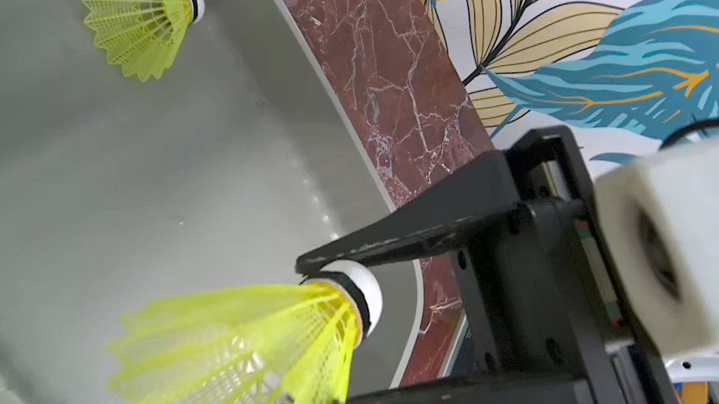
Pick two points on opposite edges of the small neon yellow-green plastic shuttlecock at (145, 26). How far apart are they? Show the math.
True size ≈ 6.4 cm
Opposite edges: (85, 5), (183, 40)
Size in pixels = √((183 - 85)² + (40 - 5)²) = 104 px
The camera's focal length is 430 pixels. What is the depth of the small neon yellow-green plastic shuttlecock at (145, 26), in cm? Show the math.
Distance = focal length · true size / size in pixels = 430 · 6.4 / 104 = 26.5 cm
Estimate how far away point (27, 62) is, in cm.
25.0
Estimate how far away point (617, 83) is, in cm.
57.9
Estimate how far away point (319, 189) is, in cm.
37.9
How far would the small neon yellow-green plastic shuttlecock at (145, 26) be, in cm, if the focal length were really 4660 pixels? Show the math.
Distance = focal length · true size / size in pixels = 4660 · 6.4 / 104 = 286.8 cm
